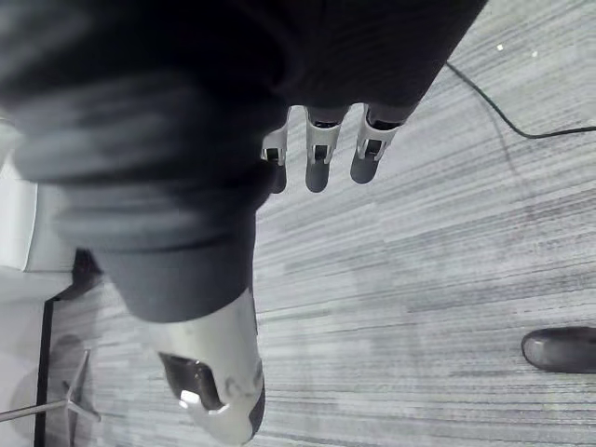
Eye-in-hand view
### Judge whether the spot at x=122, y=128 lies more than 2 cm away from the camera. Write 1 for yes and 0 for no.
1

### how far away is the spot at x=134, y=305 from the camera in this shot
Approx. 5.4 cm

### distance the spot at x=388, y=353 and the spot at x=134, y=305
Approx. 63.8 cm

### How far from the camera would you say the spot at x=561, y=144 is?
Approx. 48.8 cm

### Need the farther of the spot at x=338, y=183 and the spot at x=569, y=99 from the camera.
The spot at x=338, y=183

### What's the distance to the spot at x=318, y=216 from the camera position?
Approx. 75.1 cm

